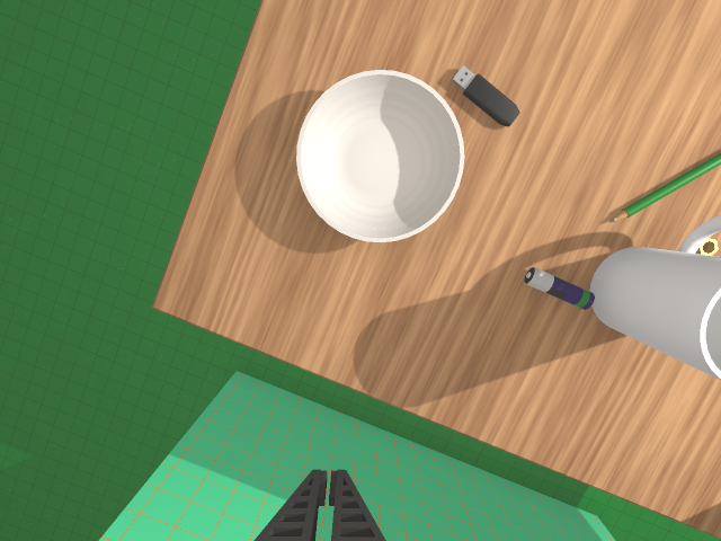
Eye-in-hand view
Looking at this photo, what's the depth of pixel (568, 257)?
12.7 inches
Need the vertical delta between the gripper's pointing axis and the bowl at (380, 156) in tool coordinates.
5.4 inches up
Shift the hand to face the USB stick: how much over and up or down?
4.1 inches to the right, 7.0 inches up
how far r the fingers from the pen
12.2 inches
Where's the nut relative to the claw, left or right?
Right
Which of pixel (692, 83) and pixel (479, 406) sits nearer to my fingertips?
Pixel (479, 406)
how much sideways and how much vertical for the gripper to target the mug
7.5 inches to the right, 2.0 inches up
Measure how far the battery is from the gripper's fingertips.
8.9 inches
